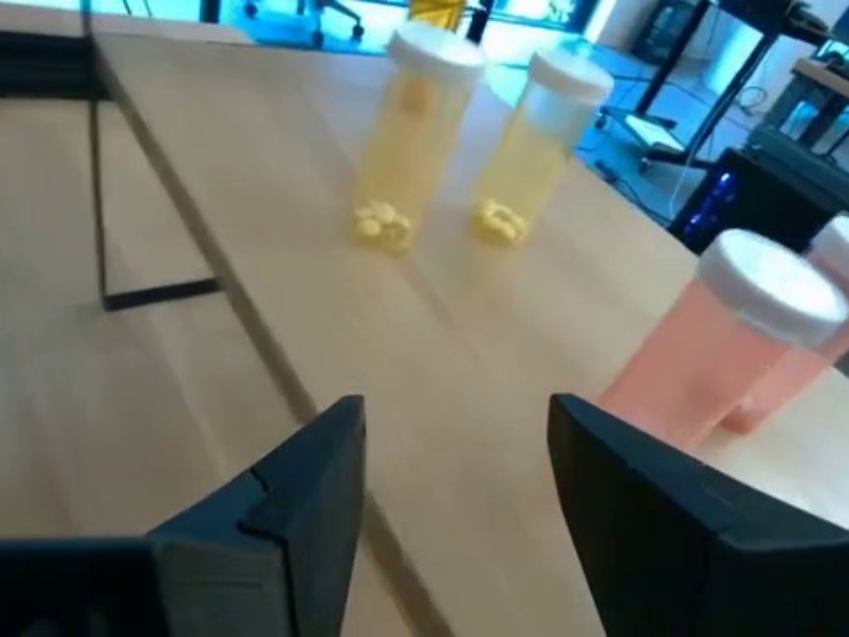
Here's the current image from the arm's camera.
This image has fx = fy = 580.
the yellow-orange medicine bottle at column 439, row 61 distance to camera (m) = 0.140
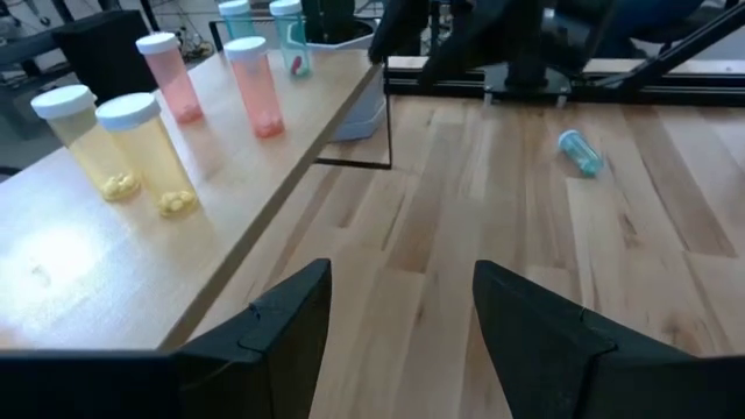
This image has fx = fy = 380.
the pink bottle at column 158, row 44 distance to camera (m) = 0.260
